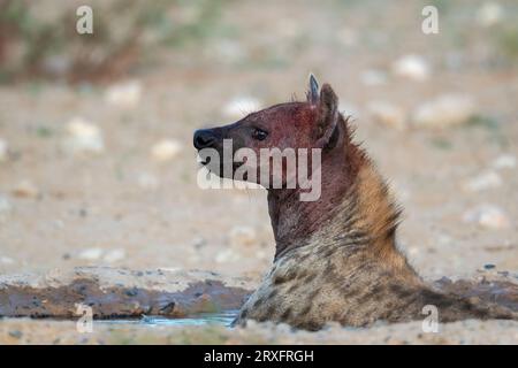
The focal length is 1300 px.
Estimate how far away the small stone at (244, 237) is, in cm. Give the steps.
Opposite edges: (228, 236), (257, 236)
Real size ≈ 19.2 cm
Size in the image = 257 − 228 = 29 px
Depth = focal length × real size ÷ size in the image = 1300 × 19.2 ÷ 29 = 860.7 cm
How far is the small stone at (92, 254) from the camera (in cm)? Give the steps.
Opposite edges: (78, 254), (103, 253)
Real size ≈ 16.3 cm
Size in the image = √((103 − 78)² + (254 − 253)²) = 25 px
Depth = focal length × real size ÷ size in the image = 1300 × 16.3 ÷ 25 = 847.6 cm
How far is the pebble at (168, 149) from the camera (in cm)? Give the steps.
Opposite edges: (151, 149), (181, 149)
Real size ≈ 26.3 cm
Size in the image = 181 − 151 = 30 px
Depth = focal length × real size ÷ size in the image = 1300 × 26.3 ÷ 30 = 1139.7 cm
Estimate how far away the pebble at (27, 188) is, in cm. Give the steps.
Opposite edges: (12, 190), (39, 192)
Real size ≈ 20.3 cm
Size in the image = √((39 − 12)² + (192 − 190)²) = 27 px
Depth = focal length × real size ÷ size in the image = 1300 × 20.3 ÷ 27 = 977.4 cm
